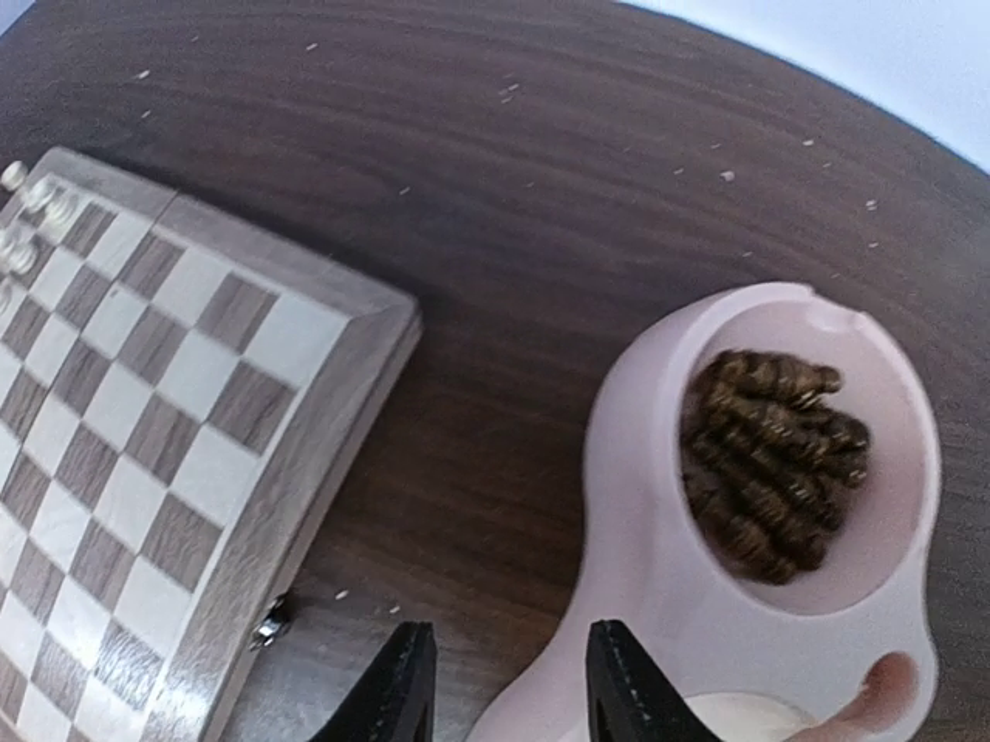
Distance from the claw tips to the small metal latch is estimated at 12.7 cm.
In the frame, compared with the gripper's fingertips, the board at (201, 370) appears higher.
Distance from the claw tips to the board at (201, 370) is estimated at 16.7 cm.
